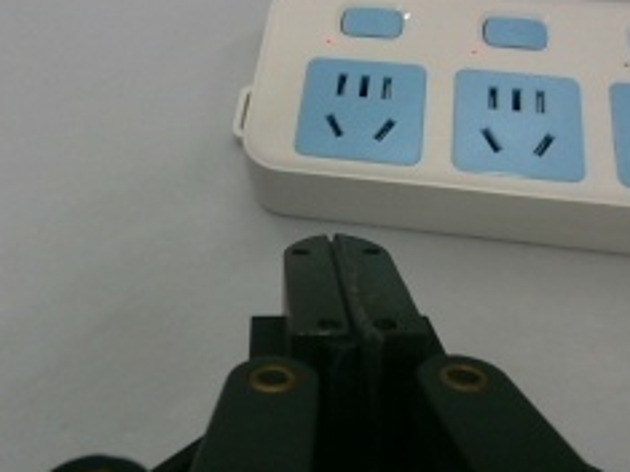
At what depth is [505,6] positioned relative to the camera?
7.05 inches

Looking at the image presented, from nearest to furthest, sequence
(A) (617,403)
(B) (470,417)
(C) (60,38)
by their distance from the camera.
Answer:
(B) (470,417), (A) (617,403), (C) (60,38)

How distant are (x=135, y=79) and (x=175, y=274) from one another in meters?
0.079

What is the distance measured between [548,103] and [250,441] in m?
0.137

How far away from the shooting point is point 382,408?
80mm

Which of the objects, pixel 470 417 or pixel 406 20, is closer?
pixel 470 417

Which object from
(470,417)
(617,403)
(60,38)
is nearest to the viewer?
(470,417)

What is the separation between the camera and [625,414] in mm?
155

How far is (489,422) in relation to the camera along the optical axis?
0.065 metres

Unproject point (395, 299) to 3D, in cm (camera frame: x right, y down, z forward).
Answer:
(1.2, 1.0, 9.0)

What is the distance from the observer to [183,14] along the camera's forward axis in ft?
0.715

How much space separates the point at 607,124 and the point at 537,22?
1.53 inches

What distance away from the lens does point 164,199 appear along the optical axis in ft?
0.603

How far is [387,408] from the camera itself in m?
0.080

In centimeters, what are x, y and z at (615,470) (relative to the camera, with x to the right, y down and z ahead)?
(7.5, 5.9, 14.9)

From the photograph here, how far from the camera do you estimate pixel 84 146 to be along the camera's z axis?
0.193 metres

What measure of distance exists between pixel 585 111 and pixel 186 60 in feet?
0.434

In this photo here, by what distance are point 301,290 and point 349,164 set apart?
0.225 ft

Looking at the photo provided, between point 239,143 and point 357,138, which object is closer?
point 357,138

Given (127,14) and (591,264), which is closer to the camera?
(591,264)

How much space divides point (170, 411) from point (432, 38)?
13.0cm

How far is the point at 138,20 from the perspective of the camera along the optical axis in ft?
0.713

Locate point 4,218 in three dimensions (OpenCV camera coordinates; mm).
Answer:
(-100, -6, 180)
